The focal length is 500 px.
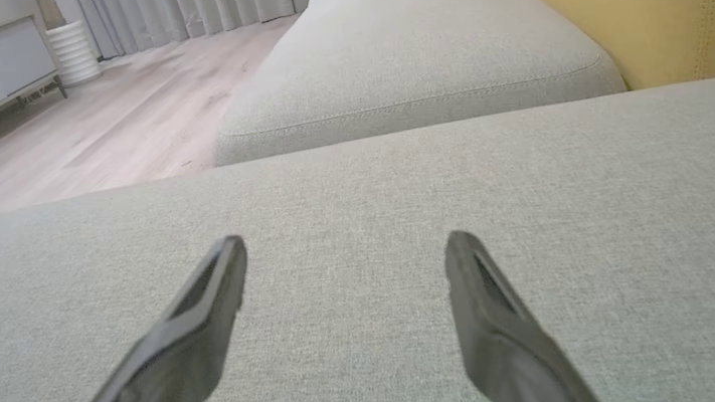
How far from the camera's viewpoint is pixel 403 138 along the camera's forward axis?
1.441ft

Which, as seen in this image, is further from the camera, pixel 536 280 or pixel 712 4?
pixel 712 4

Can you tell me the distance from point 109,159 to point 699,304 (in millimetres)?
1890

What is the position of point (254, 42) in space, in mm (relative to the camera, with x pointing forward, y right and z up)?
(3079, -641, 987)

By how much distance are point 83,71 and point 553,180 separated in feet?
11.84

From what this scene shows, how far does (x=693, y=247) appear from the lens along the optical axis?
9.38 inches

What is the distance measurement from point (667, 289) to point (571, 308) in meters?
0.04

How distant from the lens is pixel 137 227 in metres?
0.38

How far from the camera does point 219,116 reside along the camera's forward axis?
1923 millimetres

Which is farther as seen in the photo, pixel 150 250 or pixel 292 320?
pixel 150 250

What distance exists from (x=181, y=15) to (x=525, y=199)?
158.11 inches

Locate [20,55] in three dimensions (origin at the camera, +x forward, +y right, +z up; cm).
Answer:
(263.2, -184.8, 79.9)

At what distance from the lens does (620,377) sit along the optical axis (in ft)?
0.62

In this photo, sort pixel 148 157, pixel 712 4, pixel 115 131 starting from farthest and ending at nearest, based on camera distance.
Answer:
pixel 115 131 → pixel 148 157 → pixel 712 4

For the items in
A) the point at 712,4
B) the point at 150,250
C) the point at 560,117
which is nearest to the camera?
the point at 150,250

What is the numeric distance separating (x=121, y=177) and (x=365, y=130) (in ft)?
3.99

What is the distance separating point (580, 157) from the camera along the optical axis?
0.33 metres

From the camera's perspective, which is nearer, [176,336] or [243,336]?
[176,336]

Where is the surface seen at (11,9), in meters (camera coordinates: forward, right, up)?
(3.015, -2.180, 1.210)

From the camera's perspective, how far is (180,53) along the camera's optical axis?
133.12 inches

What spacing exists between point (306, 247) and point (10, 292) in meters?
0.22

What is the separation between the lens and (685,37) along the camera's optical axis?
540 millimetres

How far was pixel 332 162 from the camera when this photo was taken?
412 millimetres
